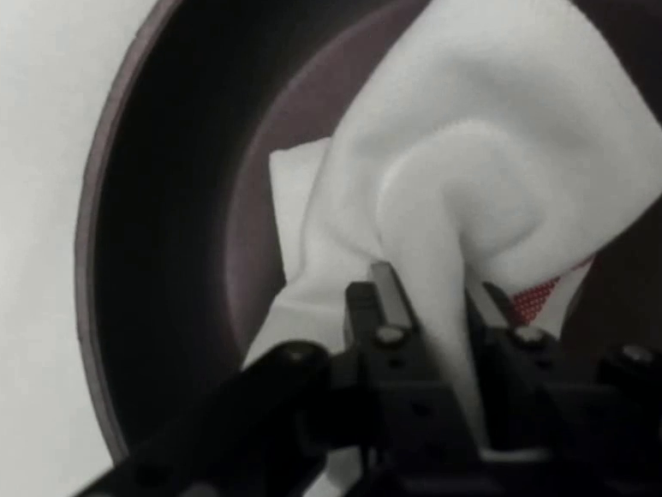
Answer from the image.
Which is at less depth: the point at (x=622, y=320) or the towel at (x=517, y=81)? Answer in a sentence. Pretty sure it's the towel at (x=517, y=81).
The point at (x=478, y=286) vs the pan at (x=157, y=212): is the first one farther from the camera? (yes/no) no
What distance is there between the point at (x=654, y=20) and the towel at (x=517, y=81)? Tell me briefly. About 13.0 cm.
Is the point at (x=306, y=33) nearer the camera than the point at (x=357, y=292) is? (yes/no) no
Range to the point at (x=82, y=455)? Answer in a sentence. I'd estimate 26.3 cm.
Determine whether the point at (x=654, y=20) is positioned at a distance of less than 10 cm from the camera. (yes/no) no
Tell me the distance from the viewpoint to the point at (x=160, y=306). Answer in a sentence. Its depth is about 23.3 cm.
